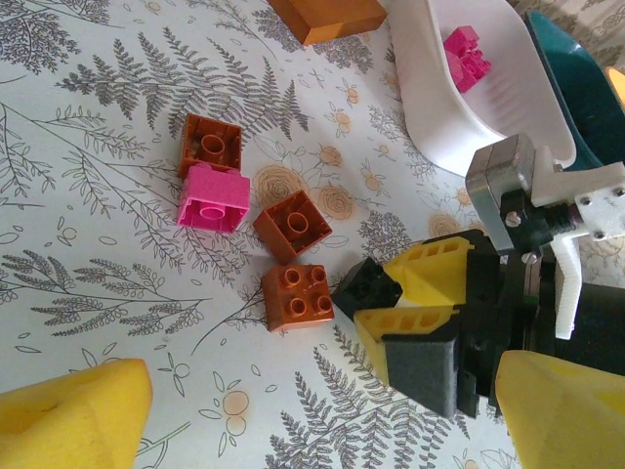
If you stood behind the lens, would the pink block at x=216, y=195 be on your right compared to the black block at x=365, y=288?
no

Which way would a fan aimed from the pink block at x=216, y=195 at the black block at x=365, y=288 push the air, left or right as seen by the camera?
right

If the robot must leave behind whichever item appears nearer the bottom of the photo, which of the pink block at x=216, y=195 or the black block at x=365, y=288 does it take?
the pink block

